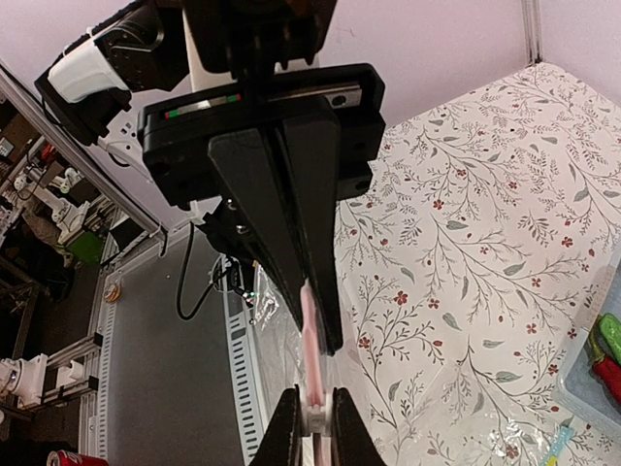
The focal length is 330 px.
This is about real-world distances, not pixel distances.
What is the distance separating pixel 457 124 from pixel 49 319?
11.734 ft

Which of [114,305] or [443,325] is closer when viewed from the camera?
[443,325]

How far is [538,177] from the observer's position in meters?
0.432

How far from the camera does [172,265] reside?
26.85 inches

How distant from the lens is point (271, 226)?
0.103 meters

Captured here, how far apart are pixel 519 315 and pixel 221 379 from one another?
1.417 ft

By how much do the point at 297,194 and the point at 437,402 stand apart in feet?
1.115

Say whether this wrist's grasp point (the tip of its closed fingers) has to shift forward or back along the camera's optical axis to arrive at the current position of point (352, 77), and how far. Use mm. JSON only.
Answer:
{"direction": "forward", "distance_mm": 31}

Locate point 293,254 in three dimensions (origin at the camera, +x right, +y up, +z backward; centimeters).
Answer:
(-0.6, -0.7, -10.3)

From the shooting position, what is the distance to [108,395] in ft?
1.771

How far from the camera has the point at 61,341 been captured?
213.7cm

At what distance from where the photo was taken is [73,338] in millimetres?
2075

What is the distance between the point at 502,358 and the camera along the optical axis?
32.2cm

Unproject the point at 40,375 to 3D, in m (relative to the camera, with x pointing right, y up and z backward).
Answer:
(-0.746, -0.396, -0.634)

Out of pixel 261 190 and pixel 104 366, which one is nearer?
pixel 261 190

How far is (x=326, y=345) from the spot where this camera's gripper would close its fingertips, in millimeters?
18

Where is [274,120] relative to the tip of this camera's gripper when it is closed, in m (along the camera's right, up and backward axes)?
(-0.014, 0.090, -0.015)

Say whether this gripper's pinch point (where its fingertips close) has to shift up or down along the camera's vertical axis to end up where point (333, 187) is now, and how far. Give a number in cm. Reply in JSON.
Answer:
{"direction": "up", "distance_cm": 6.6}

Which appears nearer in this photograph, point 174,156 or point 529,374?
point 174,156

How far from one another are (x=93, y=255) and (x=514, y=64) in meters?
3.274

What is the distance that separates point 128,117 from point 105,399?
0.558 meters

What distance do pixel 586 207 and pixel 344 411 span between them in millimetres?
493

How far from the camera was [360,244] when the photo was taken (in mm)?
509

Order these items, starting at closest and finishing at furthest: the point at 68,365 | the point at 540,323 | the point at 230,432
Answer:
the point at 540,323 → the point at 230,432 → the point at 68,365

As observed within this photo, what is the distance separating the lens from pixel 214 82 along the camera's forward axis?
0.384ft

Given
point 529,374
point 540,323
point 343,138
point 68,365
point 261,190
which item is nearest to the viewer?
point 261,190

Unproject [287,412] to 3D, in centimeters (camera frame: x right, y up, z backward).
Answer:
(-0.6, -4.7, -7.7)
